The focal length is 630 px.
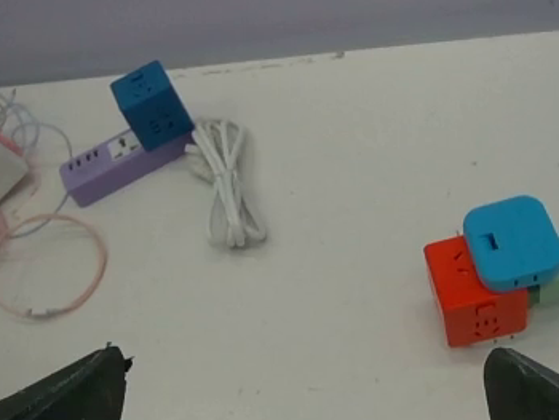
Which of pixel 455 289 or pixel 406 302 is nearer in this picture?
pixel 455 289

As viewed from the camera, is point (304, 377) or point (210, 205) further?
point (210, 205)

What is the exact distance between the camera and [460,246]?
44.1 centimetres

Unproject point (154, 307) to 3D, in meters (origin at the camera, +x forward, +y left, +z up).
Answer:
(0.593, 0.118, -0.093)

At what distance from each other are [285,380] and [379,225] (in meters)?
0.169

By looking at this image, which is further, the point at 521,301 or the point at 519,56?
the point at 519,56

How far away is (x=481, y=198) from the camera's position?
1.847 feet

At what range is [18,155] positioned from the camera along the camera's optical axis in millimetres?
769

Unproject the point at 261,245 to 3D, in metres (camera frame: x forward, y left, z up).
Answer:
(0.604, 0.017, -0.035)

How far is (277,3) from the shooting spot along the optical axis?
762mm

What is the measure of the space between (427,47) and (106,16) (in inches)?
15.93

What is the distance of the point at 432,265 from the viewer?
1.447 ft

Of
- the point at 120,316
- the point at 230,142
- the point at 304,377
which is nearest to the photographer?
the point at 304,377

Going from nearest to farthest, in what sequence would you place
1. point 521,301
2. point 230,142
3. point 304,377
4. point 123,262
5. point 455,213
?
point 521,301 → point 304,377 → point 455,213 → point 123,262 → point 230,142

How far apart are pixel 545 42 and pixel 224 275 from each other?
412 mm

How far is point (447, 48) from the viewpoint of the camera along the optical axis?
0.703 metres

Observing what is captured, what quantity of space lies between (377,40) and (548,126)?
0.251m

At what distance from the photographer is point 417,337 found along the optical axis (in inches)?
19.41

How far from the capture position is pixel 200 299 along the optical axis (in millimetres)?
582

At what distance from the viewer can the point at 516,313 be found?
0.431 meters

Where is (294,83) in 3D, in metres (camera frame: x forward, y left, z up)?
(0.743, -0.018, 0.142)

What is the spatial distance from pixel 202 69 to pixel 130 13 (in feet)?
0.369

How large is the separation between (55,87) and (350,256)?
53.3 centimetres
